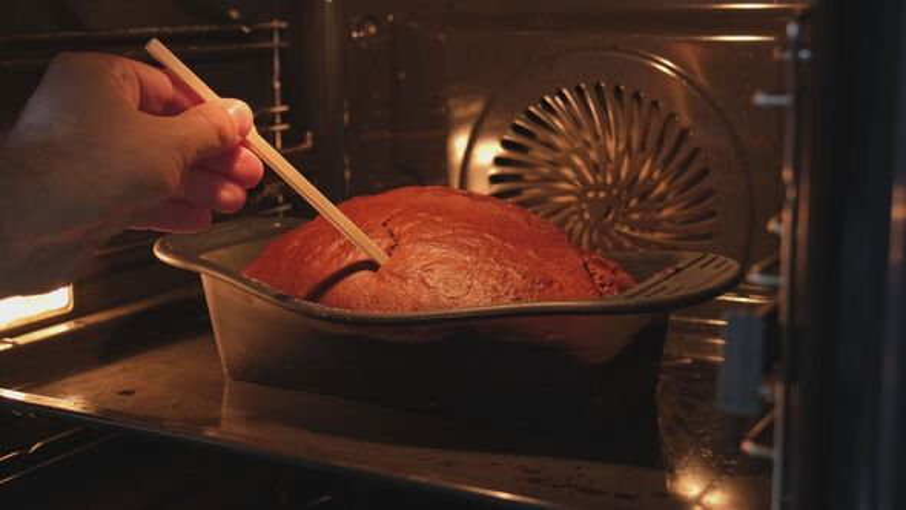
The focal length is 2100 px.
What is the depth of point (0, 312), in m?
1.21
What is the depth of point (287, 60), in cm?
138.2
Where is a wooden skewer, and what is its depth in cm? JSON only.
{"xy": [274, 158], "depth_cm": 115.0}
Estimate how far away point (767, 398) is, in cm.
91.6
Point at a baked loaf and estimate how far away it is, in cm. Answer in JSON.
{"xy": [435, 255], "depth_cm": 115.6}
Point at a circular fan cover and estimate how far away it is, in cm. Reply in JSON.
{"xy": [616, 155], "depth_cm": 127.8}
